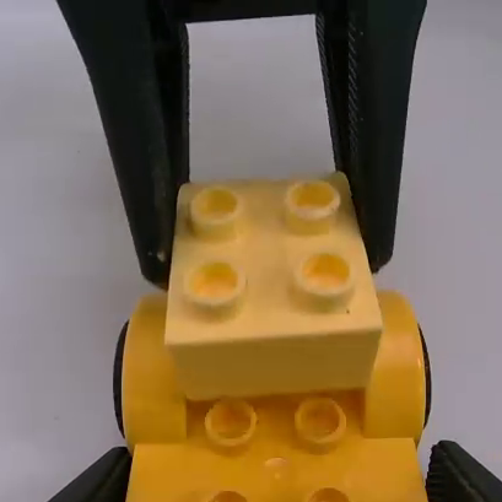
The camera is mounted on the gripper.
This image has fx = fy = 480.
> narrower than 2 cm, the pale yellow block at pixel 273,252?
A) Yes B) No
B
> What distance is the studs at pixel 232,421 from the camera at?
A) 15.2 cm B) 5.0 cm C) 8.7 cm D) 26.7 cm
C
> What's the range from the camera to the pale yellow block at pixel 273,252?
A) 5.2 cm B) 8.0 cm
B
